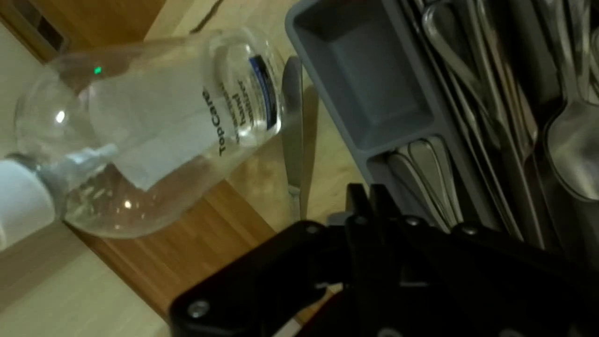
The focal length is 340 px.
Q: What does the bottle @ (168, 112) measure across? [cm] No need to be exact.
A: Approximately 10 cm.
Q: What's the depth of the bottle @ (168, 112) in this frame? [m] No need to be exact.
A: Estimated at 0.17 m.
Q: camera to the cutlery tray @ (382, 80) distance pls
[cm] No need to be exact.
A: Maybe 27 cm.
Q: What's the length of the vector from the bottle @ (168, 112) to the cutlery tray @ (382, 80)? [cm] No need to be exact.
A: About 17 cm.
